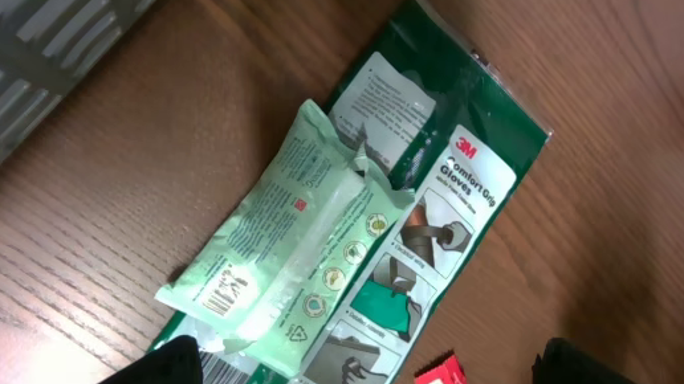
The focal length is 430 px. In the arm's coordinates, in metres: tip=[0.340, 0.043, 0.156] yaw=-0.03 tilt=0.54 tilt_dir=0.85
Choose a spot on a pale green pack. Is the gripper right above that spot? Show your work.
Pale green pack: pixel (261, 285)
Spot straight below the gripper: (271, 263)
Error right in the picture ≈ -0.005 m
Error up in the picture ≈ -0.011 m
Picture right, in the arm's axes = (cos(yaw), sin(yaw)) = (cos(-0.03), sin(-0.03)) = (1.000, -0.030)
Picture up, in the arm's axes = (-sin(yaw), cos(yaw)) = (0.030, 1.000)
Move = error right × picture right + error up × picture up = -0.005 × (1.000, -0.030) + (-0.011) × (0.030, 1.000) = (-0.005, -0.011) m
Target = tip + move = (0.340, 0.043) + (-0.005, -0.011) = (0.335, 0.032) m
Distance to move = √((-0.005)² + (-0.011)²) = 0.012 m
Lined up (within 0.02 m)? 0.012 < 0.02, so yes
